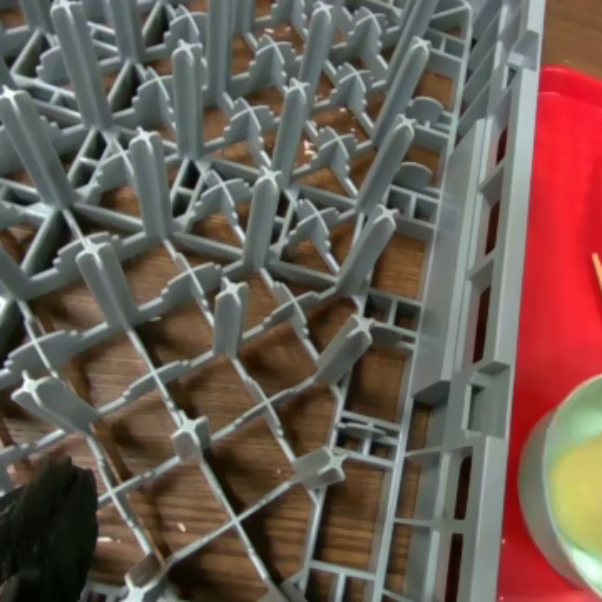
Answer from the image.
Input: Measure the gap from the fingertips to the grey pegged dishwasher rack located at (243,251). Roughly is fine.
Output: Something like 20 cm.
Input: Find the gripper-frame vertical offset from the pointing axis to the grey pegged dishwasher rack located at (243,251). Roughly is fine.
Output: The gripper should go 3 cm down.
